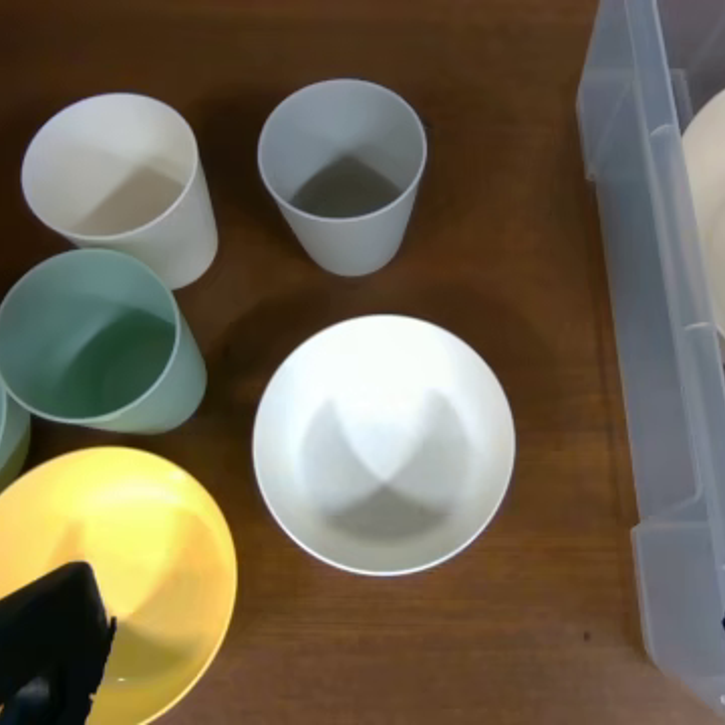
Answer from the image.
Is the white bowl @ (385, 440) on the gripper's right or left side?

left

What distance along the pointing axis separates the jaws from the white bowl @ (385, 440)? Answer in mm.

221

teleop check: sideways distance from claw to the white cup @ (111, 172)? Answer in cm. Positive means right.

-16.3

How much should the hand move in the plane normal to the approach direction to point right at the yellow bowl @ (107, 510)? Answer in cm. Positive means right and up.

(-15.8, -13.6)

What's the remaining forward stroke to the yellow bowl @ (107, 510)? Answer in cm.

18.8

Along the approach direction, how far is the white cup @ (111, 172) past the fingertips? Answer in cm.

27.6

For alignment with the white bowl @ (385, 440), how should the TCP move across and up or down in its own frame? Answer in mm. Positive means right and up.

(-20, -115)

